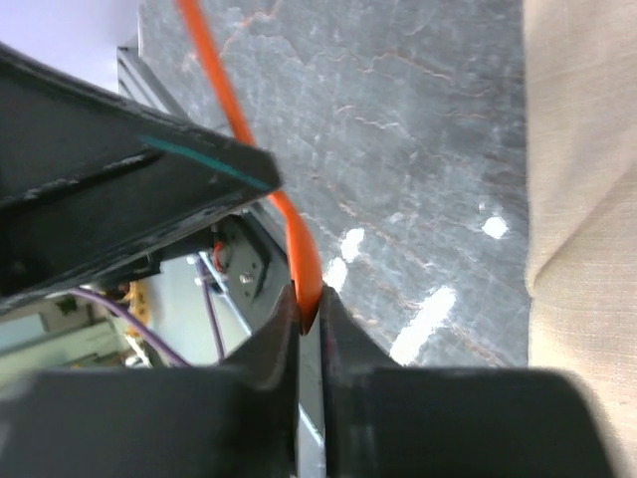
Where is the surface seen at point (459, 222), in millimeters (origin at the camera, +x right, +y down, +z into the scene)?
(70, -8, 189)

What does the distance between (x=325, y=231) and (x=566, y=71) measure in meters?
0.176

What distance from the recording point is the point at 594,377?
0.134m

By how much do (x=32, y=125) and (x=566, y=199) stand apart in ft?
0.518

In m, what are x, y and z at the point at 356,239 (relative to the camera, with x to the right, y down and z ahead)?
(0.026, 0.000, 0.250)

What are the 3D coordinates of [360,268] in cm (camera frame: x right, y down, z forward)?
(2.9, 1.8, 25.3)

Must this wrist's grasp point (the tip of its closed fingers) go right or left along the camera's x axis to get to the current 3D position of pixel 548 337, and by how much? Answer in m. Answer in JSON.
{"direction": "right", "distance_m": 0.088}

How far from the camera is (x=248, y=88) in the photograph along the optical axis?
306mm

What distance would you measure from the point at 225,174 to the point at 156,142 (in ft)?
0.069

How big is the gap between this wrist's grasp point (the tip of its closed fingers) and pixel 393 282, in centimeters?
9.7

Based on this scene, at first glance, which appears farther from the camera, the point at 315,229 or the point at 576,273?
the point at 315,229

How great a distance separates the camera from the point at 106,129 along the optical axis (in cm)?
10.7

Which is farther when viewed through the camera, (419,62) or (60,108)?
(419,62)

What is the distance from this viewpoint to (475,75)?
0.545 ft

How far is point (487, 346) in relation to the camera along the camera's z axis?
19.4cm

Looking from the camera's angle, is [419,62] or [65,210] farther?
[419,62]

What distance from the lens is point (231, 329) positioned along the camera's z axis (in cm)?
44.2

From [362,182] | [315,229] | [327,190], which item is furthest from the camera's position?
[315,229]

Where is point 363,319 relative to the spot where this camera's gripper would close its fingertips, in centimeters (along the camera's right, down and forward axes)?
(3.4, 3.3, 11.5)

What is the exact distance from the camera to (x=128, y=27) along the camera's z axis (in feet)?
1.703

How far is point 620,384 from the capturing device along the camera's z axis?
13.0 cm

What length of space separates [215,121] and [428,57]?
0.770ft

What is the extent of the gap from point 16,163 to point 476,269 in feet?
0.597

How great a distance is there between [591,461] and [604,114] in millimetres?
116

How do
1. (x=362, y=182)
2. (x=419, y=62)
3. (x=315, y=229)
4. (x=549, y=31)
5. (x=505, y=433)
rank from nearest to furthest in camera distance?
(x=505, y=433) < (x=549, y=31) < (x=419, y=62) < (x=362, y=182) < (x=315, y=229)

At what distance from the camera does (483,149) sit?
0.172 metres

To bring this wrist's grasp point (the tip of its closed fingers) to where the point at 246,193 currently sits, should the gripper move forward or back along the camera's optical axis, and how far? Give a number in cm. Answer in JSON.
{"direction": "back", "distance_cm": 2.8}
